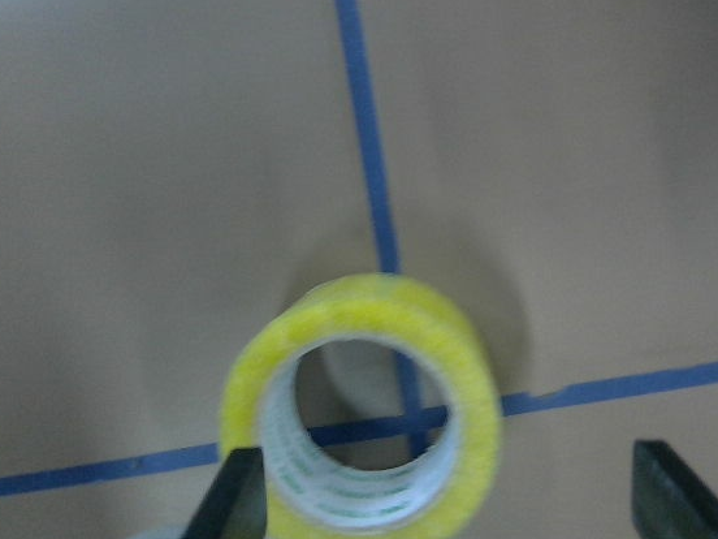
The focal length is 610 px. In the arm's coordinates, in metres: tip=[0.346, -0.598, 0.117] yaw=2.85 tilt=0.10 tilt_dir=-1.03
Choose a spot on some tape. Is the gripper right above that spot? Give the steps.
Tape: pixel (328, 505)
Spot straight below the gripper: (445, 382)
Gap right in the picture ≈ -0.051 m
Gap up in the picture ≈ -0.058 m
Picture right, in the arm's axes = (cos(yaw), sin(yaw)) = (cos(2.85), sin(2.85)) = (-0.958, 0.287)
Picture up, in the arm's axes = (-sin(yaw), cos(yaw)) = (-0.287, -0.958)
Move = gap right * picture right + gap up * picture up = -0.051 * (-0.958, 0.287) + (-0.058) * (-0.287, -0.958) = (0.066, 0.041) m
Target = tip + move = (0.346, -0.598) + (0.066, 0.041) = (0.412, -0.557) m
Length of the move = sqrt(0.066^2 + 0.041^2) = 0.078 m
Lined up (within 0.02 m)? 0.078 >= 0.02, so no
